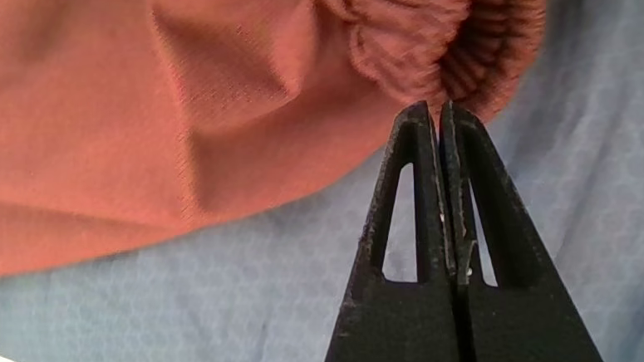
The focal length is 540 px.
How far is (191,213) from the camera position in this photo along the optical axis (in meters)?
0.169

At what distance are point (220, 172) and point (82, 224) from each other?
7.3 centimetres

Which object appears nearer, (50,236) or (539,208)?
(539,208)

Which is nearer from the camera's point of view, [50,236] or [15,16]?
[15,16]

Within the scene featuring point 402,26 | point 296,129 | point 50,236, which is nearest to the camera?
point 402,26

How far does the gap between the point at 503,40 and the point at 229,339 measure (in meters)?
0.162

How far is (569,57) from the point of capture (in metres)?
0.145

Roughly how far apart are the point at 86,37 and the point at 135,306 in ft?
0.404

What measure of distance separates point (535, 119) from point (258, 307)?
0.125 m

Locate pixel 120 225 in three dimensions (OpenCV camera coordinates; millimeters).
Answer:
(-70, 15, 199)

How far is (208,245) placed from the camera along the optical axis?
21.3 cm

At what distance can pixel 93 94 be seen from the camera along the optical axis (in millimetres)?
174

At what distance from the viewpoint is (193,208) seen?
0.168m

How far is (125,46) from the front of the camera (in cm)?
16.4

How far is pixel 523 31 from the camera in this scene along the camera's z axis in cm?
11.7

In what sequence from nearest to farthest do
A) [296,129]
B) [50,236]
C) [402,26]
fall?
[402,26], [296,129], [50,236]

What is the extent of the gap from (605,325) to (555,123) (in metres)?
0.063

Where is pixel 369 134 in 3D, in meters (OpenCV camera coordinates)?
(0.015, -0.014, 0.160)

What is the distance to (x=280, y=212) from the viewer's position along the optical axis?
196 mm

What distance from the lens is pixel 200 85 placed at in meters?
0.148

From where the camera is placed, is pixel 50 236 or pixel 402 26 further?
pixel 50 236

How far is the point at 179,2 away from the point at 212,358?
15.1cm

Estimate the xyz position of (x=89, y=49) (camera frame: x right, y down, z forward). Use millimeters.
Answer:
(-69, -40, 167)
